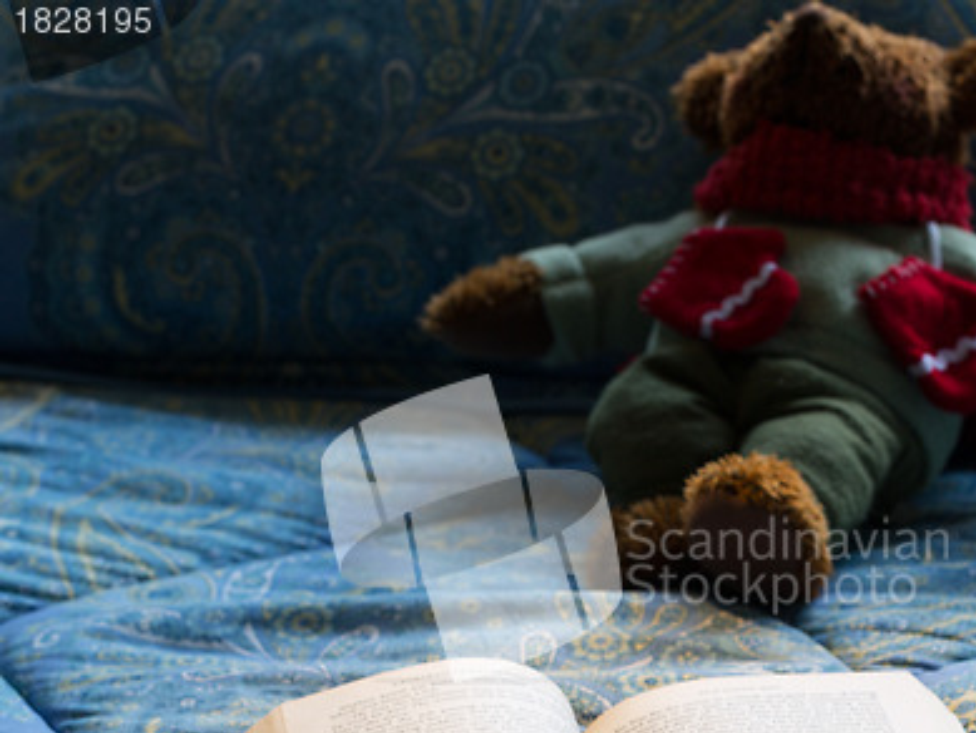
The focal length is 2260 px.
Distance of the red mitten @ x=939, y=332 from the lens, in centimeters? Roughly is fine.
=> 81
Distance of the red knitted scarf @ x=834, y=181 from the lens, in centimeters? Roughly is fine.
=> 82
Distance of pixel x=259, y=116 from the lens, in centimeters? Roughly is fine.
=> 90
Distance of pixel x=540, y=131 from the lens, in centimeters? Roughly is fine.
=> 90
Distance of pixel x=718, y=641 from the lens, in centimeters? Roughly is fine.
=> 72
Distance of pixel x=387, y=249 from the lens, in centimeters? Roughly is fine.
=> 90
